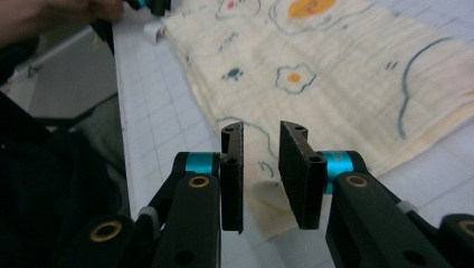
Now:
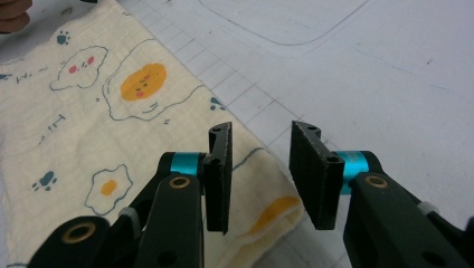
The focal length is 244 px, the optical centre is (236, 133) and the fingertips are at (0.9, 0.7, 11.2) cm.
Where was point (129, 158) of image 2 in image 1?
[308, 58]
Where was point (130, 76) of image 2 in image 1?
[296, 1]
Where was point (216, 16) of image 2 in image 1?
out of view
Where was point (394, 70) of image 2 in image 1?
out of view
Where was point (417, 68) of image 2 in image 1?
out of view
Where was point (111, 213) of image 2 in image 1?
[300, 93]
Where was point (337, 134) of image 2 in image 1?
out of view
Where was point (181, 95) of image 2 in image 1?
[357, 8]
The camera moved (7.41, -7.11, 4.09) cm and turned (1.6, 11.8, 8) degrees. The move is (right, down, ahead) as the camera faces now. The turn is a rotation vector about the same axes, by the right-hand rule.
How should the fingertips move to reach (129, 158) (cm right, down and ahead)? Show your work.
Match in image 1: (308, 58)
Lens distortion: small
Corrected for the turn = (308, 58) rotated by (-1.6, -11.8, -8) degrees = (246, 62)
Disparity in x = 246 - 129 = 117 px
Pixels from centre = 246 - 236 = 10 px
Depth = (focal length * move right - pixels from centre * move ahead) / disparity = (244 * 7.41 - 10 * 4.09) / 117 = (1808.04 - 40.9) / 117 = 1767.14 / 117 = 15.1 cm
Right of the camera = (x - centre x) * depth / focal length = (129 - 236) * 15.1 / 244 = -6.6 cm
Down from the camera = (y - centre y) * depth / focal length = (158 - 133) * 15.1 / 244 = 1.5 cm
From the fingertips = (right, down, depth) - fingertips = (-6.6, 1.5, 15.1) - (0.9, 0.7, 11.2) = (-7.5, 0.8, 3.9) cm
Between the fingers? no
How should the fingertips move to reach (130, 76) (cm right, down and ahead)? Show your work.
Match in image 1: (296, 1)
Lens distortion: small
Corrected for the turn = (296, 1) rotated by (-1.6, -11.8, -8) degrees = (227, 9)
Disparity in x = 227 - 130 = 97 px
Pixels from centre = 227 - 236 = -9 px
Depth = (focal length * move right - pixels from centre * move ahead) / disparity = (244 * 7.41 - (-9) * 4.09) / 97 = (1808.04 - (-36.81)) / 97 = 1844.85 / 97 = 19.0 cm
Right of the camera = (x - centre x) * depth / focal length = (130 - 236) * 19.0 / 244 = -8.3 cm
Down from the camera = (y - centre y) * depth / focal length = (76 - 133) * 19.0 / 244 = -4.4 cm
From the fingertips = (right, down, depth) - fingertips = (-8.3, -4.4, 19.0) - (0.9, 0.7, 11.2) = (-9.2, -5.1, 7.8) cm
Between the fingers? no
